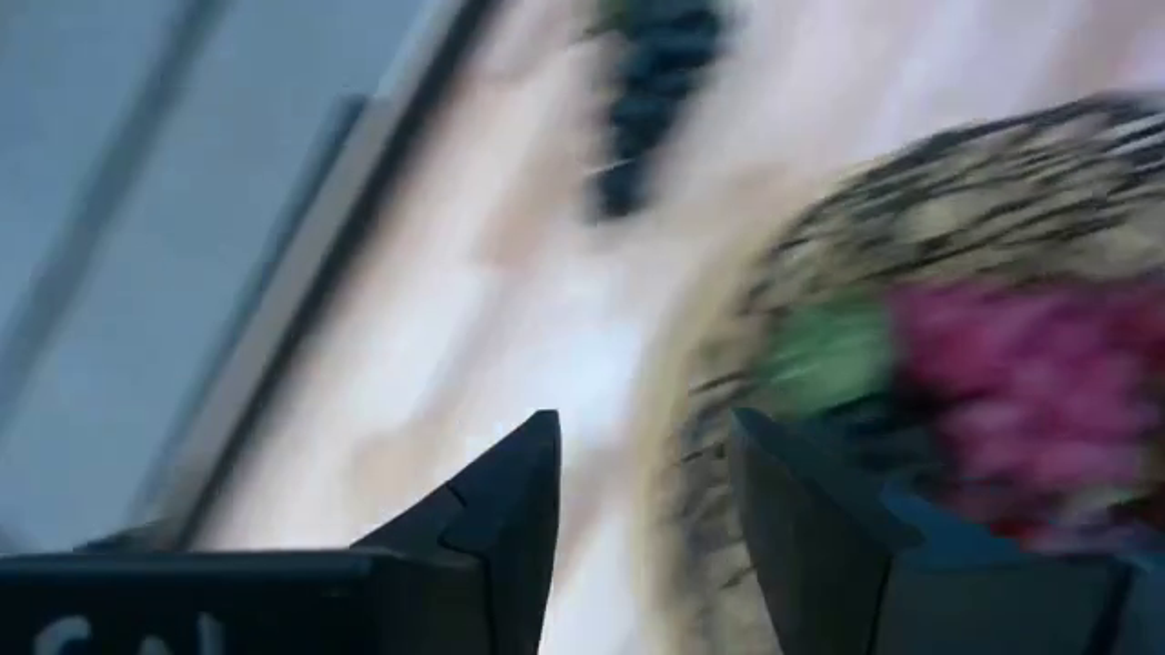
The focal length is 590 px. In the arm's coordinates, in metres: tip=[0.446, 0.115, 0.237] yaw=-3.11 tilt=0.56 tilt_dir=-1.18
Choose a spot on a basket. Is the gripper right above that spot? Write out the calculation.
Basket: pixel (1016, 199)
Where the gripper would land: (696, 434)
Offset right in the picture ≈ 0.148 m
Offset up in the picture ≈ 0.102 m
Picture right, in the arm's axes = (cos(yaw), sin(yaw)) = (cos(-3.11), sin(-3.11)) = (-1.000, -0.032)
Picture up, in the arm's axes = (-sin(yaw), cos(yaw)) = (0.032, -1.000)
Move = offset right · picture right + offset up · picture up = 0.148 · (-1.000, -0.032) + 0.102 · (0.032, -1.000) = (-0.145, -0.107) m
Target = tip + move = (0.446, 0.115) + (-0.145, -0.107) = (0.301, 0.008) m
Length of the move = √((-0.145)² + (-0.107)²) = 0.180 m
Lined up (within 0.02 m)? 0.180 ≥ 0.02, so no
